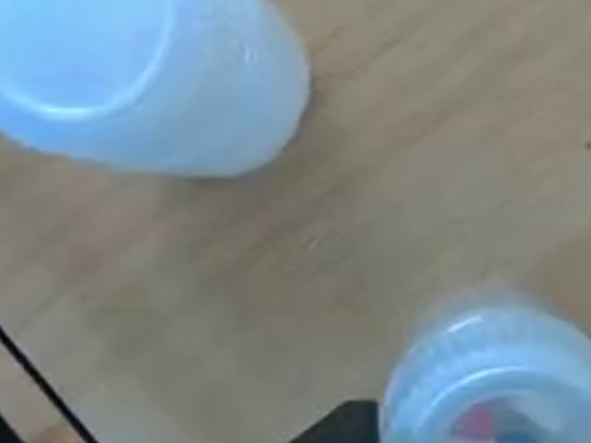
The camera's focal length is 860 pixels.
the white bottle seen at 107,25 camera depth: 10.2 cm.
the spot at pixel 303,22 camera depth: 15.8 cm.
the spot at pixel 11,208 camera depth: 16.8 cm.
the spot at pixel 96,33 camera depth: 10.2 cm.
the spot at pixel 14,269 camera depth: 16.8 cm.
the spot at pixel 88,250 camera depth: 16.6 cm.
